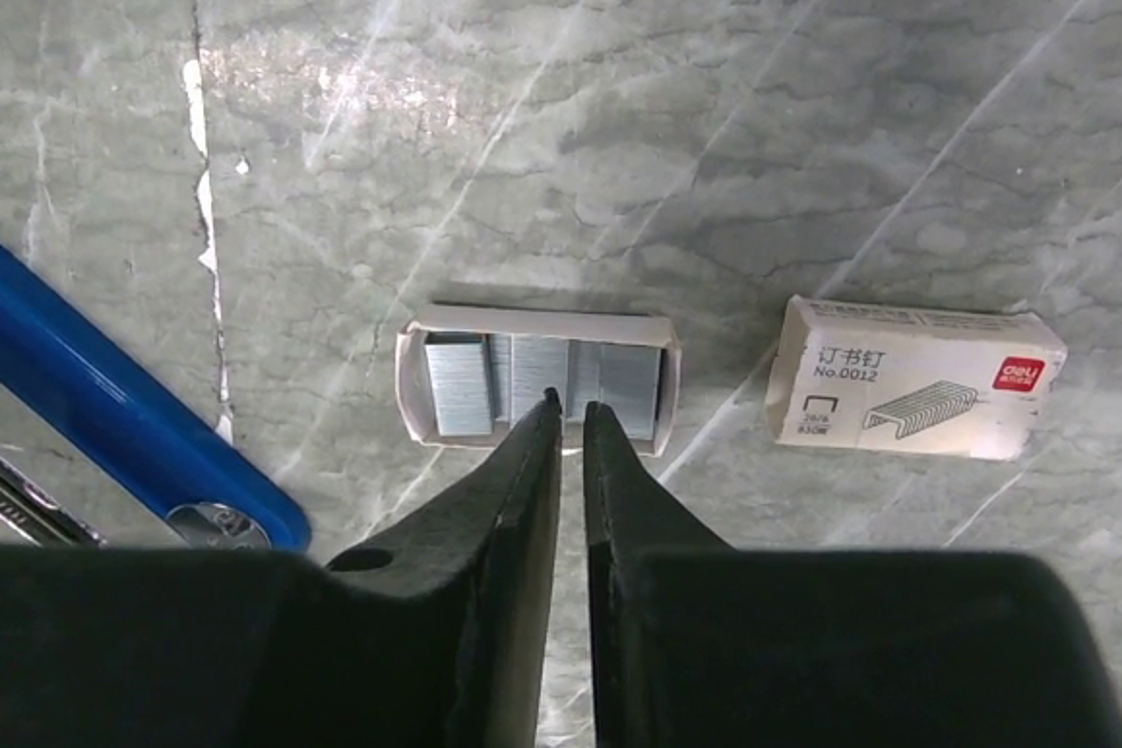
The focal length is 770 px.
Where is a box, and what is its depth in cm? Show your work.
Position in the image: (886, 378)
Edge pixels: (772, 369), (1048, 390)
Apparent span = √((1048 − 772)² + (390 − 369)²) = 277 px
Actual span ≈ 5.6 cm
Depth = focal length × actual span ÷ apparent span = 770 × 5.6 ÷ 277 = 15.6 cm
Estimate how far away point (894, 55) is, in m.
0.140
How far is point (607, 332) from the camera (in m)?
0.164
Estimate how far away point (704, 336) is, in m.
0.173
